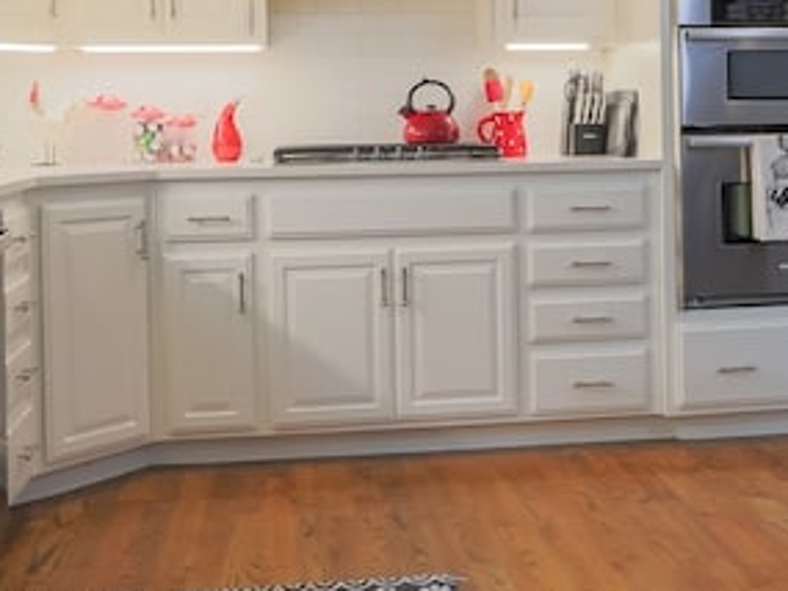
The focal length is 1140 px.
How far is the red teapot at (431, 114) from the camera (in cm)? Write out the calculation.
Edge pixels: (428, 77), (428, 146)
Actual size ≈ 23.9 cm
Size in pixels = 146 - 77 = 69 px
Depth = focal length · actual size / size in pixels = 1140 · 23.9 / 69 = 394.9 cm
